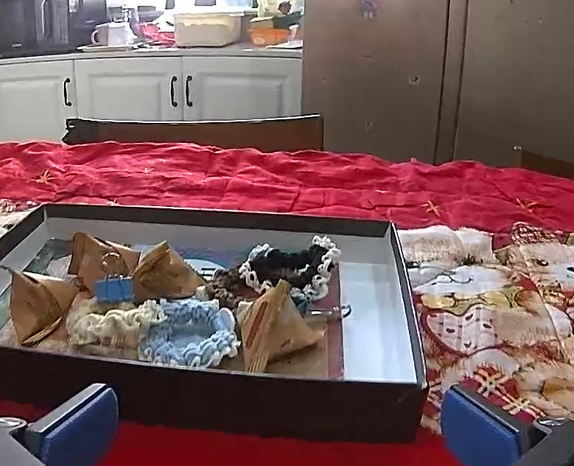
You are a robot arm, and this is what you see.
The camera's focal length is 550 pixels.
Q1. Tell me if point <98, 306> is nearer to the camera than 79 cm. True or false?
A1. true

